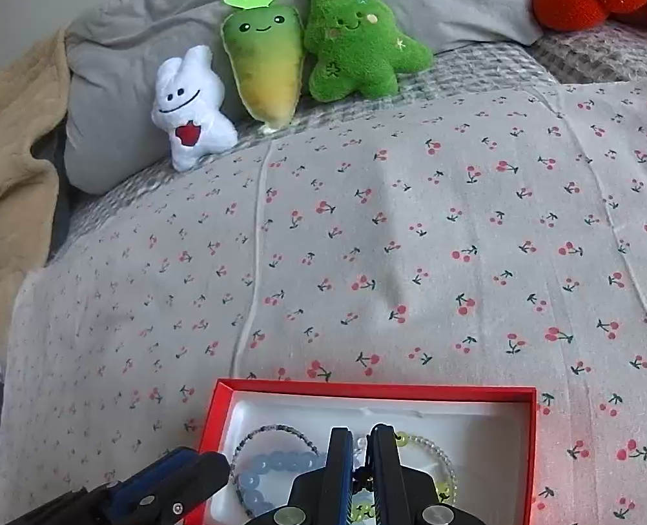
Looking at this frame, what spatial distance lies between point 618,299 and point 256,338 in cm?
26.7

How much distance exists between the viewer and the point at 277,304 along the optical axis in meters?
0.324

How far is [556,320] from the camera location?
220 millimetres

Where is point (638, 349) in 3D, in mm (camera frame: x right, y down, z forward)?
(188, 44, 180)

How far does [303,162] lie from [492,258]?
0.672ft

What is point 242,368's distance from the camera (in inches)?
11.44

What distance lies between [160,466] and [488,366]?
188mm

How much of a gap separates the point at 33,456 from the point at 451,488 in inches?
18.90

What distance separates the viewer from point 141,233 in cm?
44.2

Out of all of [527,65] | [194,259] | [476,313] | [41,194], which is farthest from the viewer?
[41,194]

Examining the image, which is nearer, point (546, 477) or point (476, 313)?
point (546, 477)

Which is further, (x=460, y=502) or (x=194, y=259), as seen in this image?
(x=194, y=259)

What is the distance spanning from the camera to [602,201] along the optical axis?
0.252 meters

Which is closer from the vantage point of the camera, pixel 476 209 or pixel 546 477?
pixel 546 477

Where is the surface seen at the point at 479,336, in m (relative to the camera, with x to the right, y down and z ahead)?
(0.097, 0.044, 0.231)

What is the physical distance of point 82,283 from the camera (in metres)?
0.473

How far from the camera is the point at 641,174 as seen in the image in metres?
0.246

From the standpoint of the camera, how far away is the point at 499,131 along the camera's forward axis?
31.6cm

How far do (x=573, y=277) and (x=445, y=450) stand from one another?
0.514 feet

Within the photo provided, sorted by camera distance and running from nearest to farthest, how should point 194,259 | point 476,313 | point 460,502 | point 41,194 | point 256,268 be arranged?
point 460,502, point 476,313, point 256,268, point 194,259, point 41,194

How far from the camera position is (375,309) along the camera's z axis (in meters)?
0.276

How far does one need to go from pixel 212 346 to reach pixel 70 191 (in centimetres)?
74.9

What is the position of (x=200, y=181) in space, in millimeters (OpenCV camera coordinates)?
(-144, -99, 449)
